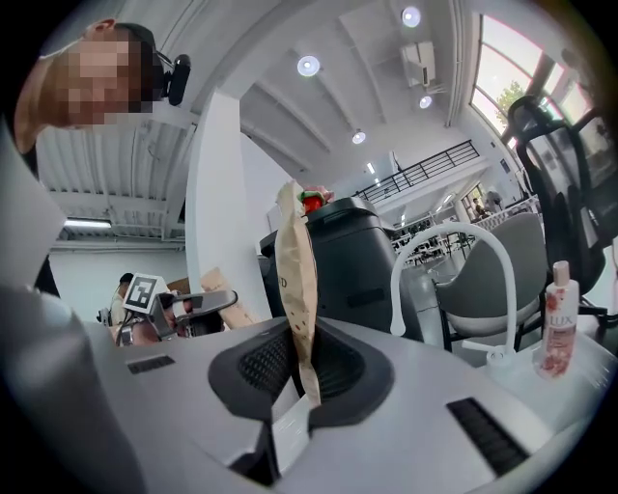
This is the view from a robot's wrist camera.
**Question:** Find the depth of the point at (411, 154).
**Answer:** 4.34 metres

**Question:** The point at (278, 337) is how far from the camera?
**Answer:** 0.08 metres

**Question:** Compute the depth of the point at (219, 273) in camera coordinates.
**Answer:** 0.26 metres

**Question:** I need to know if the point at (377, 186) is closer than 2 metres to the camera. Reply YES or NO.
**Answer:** NO

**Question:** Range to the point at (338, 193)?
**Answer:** 6.42 metres

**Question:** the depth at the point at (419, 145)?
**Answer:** 4.03 metres

